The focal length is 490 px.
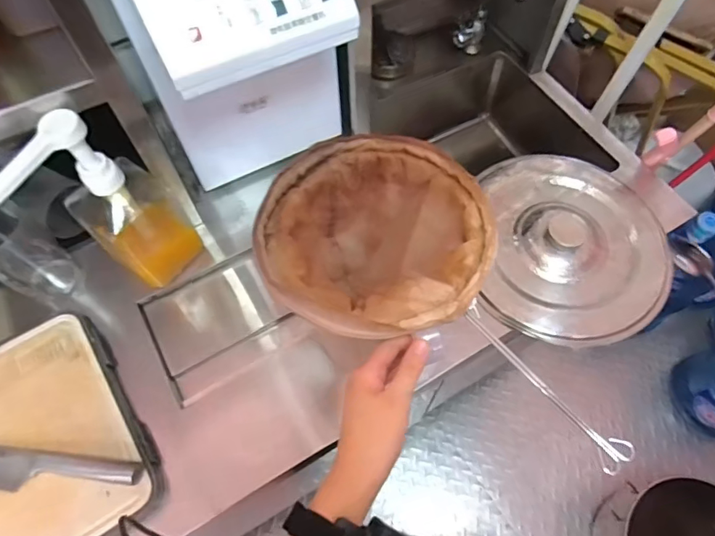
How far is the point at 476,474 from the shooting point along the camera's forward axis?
132.9 centimetres

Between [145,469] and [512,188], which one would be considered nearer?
[145,469]

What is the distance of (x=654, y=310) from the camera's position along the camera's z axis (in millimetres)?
706

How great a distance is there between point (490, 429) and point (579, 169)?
88.5cm

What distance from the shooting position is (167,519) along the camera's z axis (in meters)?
0.610

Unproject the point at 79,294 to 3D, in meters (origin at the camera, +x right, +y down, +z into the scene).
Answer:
(-0.448, 0.043, 0.828)

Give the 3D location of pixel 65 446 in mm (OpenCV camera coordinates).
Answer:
(-354, 217, 622)

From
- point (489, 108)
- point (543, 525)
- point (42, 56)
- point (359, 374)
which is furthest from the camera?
point (543, 525)

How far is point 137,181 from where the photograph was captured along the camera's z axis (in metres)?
0.668

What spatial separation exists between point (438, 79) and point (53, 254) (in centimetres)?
71.8

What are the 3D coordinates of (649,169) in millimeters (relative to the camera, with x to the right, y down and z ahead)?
(513, -174, 832)

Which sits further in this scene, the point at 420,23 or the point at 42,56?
the point at 420,23

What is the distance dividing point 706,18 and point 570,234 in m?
0.827

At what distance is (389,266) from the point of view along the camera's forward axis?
0.640m

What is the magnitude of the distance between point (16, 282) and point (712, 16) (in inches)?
59.30

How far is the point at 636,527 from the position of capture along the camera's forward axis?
41.55 inches

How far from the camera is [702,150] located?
1363 millimetres

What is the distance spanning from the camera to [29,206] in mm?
694

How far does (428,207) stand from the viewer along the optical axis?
20.55 inches

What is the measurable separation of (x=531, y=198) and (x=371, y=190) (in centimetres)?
38.2

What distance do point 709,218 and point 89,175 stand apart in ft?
4.101

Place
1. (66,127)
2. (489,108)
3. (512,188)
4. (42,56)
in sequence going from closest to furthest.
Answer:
(66,127)
(42,56)
(512,188)
(489,108)
